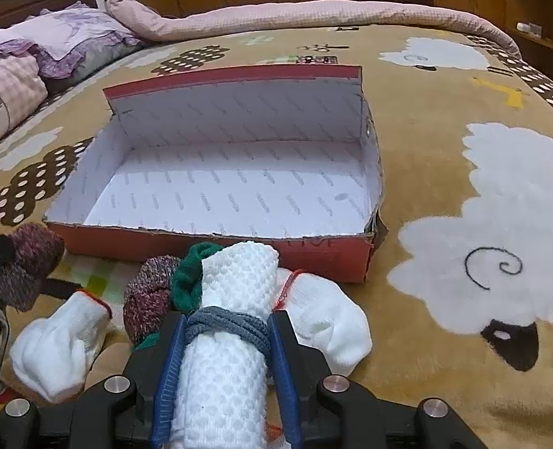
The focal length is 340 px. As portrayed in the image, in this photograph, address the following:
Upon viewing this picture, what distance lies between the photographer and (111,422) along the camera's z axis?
0.06 metres

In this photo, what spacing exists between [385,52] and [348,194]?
1.879ft

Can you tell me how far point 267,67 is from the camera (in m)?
0.28

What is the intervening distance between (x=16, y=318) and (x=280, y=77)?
340 mm

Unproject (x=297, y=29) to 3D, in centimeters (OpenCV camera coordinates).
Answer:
(9.3, -66.5, 100.6)

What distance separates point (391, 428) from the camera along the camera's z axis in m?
0.07

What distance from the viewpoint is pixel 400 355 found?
0.628 ft

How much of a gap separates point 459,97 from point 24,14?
200.3 centimetres

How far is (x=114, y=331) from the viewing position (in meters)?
0.23

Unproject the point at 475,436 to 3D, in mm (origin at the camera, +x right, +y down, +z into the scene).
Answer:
(49, 48, 56)

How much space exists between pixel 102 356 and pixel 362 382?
0.16 meters

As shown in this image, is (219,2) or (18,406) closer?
(18,406)

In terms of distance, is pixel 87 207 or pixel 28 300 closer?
pixel 28 300

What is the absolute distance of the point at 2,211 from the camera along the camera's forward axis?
0.37m

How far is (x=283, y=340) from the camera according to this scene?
0.326 ft

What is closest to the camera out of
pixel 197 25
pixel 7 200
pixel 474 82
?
pixel 7 200

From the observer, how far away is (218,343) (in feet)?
0.33

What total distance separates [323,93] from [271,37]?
77.4 centimetres

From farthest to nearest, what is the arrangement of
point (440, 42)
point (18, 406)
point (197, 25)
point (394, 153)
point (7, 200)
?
point (197, 25)
point (440, 42)
point (7, 200)
point (394, 153)
point (18, 406)

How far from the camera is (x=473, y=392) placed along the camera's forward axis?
0.532 feet

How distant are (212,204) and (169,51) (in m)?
0.95

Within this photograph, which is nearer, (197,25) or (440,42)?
(440,42)

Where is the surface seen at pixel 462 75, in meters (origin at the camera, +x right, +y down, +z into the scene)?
(0.374, -0.289, 0.539)
